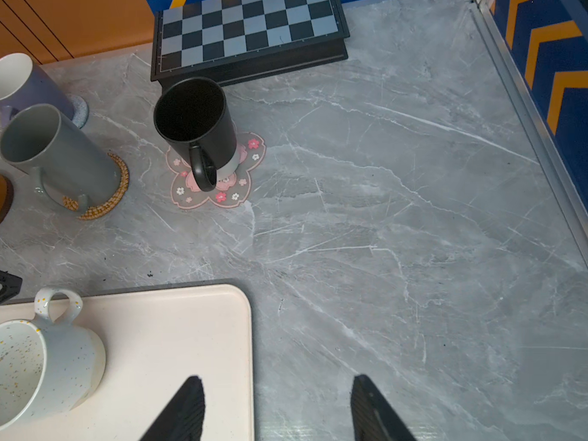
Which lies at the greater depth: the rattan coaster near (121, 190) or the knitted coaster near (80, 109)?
knitted coaster

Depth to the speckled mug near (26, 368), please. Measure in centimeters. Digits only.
28.7

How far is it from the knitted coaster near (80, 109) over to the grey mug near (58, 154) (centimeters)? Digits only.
21.7

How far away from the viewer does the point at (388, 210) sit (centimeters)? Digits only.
37.7

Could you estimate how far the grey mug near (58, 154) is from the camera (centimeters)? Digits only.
32.4

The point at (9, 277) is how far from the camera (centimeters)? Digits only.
24.0

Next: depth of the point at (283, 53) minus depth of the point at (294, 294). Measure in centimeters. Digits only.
10.3

